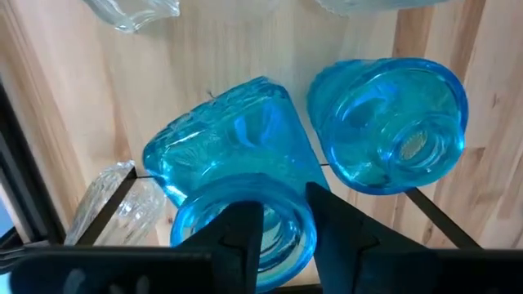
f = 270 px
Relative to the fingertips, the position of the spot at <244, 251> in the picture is lower.
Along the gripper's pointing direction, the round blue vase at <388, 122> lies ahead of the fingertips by 0.012 m.
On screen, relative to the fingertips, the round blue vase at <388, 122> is higher.
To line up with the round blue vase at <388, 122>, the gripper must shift right.
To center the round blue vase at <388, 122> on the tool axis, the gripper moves 0.043 m to the right and 0.028 m up.
